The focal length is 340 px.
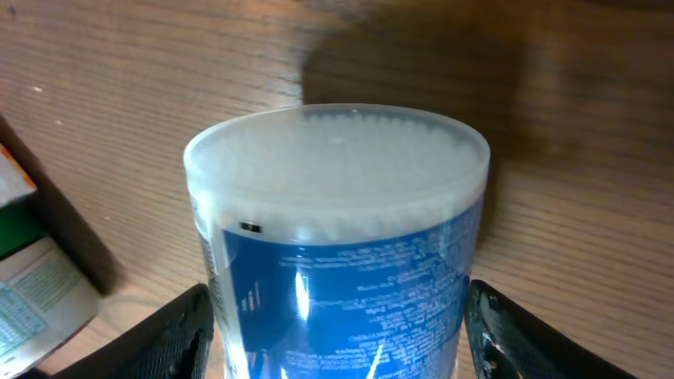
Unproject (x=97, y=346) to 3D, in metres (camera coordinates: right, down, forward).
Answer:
(-0.201, 0.135, 0.287)

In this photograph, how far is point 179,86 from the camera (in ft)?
0.469

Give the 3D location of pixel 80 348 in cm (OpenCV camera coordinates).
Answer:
(-22.5, 14.3, 30.1)

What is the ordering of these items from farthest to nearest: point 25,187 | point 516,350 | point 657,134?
point 25,187
point 657,134
point 516,350

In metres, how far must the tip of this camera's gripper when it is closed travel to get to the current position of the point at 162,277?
0.157

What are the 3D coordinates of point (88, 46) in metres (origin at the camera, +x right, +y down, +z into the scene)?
(-0.108, -0.062, 0.149)

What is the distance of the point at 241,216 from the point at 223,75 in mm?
81

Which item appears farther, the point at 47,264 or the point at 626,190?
the point at 47,264

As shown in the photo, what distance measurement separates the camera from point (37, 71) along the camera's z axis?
6.49 inches

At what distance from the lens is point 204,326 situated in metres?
0.092

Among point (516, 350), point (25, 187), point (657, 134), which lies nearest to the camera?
point (516, 350)

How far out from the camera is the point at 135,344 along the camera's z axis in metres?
0.063

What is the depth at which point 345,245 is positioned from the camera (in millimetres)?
73

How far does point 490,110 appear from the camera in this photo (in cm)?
10.9

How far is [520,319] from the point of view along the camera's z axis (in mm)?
70

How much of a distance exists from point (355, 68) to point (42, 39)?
0.486ft

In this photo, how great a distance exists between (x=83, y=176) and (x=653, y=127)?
250mm

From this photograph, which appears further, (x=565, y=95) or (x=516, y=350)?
(x=565, y=95)

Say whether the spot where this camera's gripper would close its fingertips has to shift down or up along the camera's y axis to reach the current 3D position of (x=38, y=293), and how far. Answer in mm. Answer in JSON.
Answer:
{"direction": "down", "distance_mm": 26}

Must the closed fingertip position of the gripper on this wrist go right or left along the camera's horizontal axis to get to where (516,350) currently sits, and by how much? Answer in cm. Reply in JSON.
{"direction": "right", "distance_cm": 3.8}

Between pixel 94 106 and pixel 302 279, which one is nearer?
pixel 302 279

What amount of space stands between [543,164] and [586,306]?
0.063 m

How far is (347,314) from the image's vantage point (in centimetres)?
7.7

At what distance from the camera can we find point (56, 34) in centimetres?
15.1

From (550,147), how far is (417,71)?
4.9 centimetres

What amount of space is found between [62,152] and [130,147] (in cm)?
5.2

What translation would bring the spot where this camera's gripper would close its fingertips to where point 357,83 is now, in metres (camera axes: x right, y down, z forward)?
(0.008, -0.071, 0.024)
